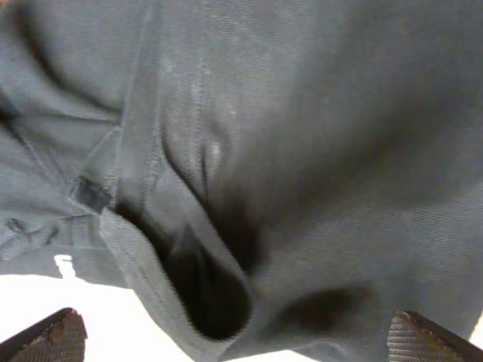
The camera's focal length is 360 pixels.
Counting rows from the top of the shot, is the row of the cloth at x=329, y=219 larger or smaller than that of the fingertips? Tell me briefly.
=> The row number is smaller for the cloth at x=329, y=219.
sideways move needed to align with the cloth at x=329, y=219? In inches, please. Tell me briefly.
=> 1.8 in to the right, more or less.
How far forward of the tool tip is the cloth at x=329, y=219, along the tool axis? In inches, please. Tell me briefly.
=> 3.3 in along the approach axis.
